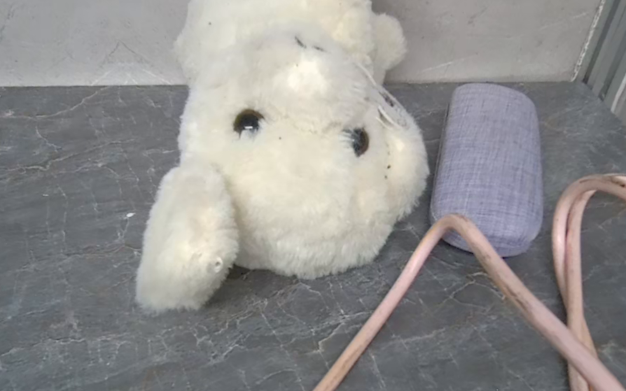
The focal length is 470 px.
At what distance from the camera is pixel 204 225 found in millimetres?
192

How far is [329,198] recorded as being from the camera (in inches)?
8.48

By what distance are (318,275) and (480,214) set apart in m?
0.092

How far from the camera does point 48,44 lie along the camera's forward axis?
431 millimetres

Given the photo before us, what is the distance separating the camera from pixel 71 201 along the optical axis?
0.307 metres

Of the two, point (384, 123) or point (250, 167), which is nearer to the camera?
point (250, 167)

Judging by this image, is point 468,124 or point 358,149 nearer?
point 358,149

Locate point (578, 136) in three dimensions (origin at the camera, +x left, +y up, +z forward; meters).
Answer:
(-0.210, 0.042, 0.366)

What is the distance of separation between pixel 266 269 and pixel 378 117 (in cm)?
9.5

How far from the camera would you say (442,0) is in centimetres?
42.5

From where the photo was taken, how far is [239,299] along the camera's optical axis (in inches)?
9.57

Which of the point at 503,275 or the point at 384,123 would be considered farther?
the point at 384,123

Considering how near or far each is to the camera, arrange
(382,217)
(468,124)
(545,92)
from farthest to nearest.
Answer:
(545,92) > (468,124) > (382,217)

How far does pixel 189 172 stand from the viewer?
0.214m

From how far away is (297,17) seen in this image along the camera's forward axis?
0.276 m

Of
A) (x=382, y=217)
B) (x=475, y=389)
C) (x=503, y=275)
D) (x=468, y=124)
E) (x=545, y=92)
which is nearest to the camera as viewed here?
(x=503, y=275)

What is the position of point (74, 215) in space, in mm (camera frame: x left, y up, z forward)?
(144, -13, 296)

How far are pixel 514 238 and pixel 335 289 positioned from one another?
0.098 m

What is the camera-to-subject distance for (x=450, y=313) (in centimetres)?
23.4

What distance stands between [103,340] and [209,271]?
0.248ft

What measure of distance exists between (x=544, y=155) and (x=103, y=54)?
0.374m

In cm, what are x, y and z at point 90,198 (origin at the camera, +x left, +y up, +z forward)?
(13.9, -0.4, 30.9)

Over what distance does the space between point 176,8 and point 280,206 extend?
10.75 inches
